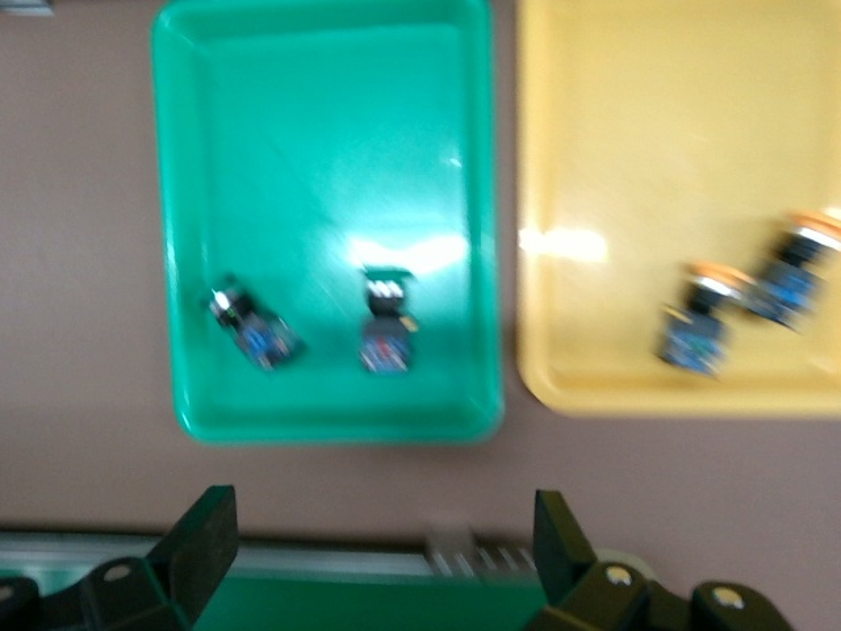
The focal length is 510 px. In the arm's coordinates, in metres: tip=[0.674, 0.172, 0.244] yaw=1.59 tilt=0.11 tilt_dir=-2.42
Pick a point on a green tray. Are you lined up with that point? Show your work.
Green tray: at (329, 118)
Going straight down, the gripper lands at: (428, 382)
Gap right in the picture ≈ -0.074 m
Gap up in the picture ≈ 0.207 m
Picture right, in the arm's axes = (cos(yaw), sin(yaw)) = (cos(1.59), sin(1.59)) = (-0.019, 1.000)
Picture up, in the arm's axes = (-sin(yaw), cos(yaw)) = (-1.000, -0.019)
Move = gap right × picture right + gap up × picture up = -0.074 × (-0.019, 1.000) + 0.207 × (-1.000, -0.019) = (-0.206, -0.078) m
New position = tip + move = (0.674, 0.172) + (-0.206, -0.078) = (0.468, 0.094) m
Distance to move = √((-0.206)² + (-0.078)²) = 0.220 m
Lined up (within 0.02 m)? 0.220 ≥ 0.02, so no
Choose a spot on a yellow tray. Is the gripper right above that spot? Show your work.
Yellow tray: at (657, 118)
Going straight down, the gripper lands at: (428, 382)
Gap right in the picture ≈ 0.176 m
Gap up in the picture ≈ 0.199 m
Picture right, in the arm's axes = (cos(yaw), sin(yaw)) = (cos(1.59), sin(1.59)) = (-0.019, 1.000)
Picture up, in the arm's axes = (-sin(yaw), cos(yaw)) = (-1.000, -0.019)
Move = gap right × picture right + gap up × picture up = 0.176 × (-0.019, 1.000) + 0.199 × (-1.000, -0.019) = (-0.202, 0.172) m
New position = tip + move = (0.674, 0.172) + (-0.202, 0.172) = (0.472, 0.344) m
Distance to move = √((-0.202)² + 0.172²) = 0.265 m
Lined up (within 0.02 m)? 0.265 ≥ 0.02, so no
